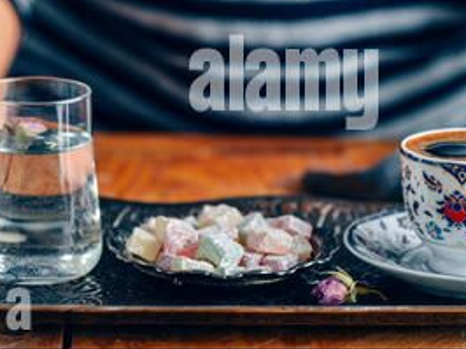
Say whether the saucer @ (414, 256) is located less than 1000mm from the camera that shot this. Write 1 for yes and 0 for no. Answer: 1
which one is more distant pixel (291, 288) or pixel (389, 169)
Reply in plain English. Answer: Looks like pixel (389, 169).
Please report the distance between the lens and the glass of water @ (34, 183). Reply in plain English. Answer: It's roughly 644mm from the lens.
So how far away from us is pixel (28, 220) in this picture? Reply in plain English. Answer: Depth: 641mm.
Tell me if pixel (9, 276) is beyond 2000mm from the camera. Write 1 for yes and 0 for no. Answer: 0
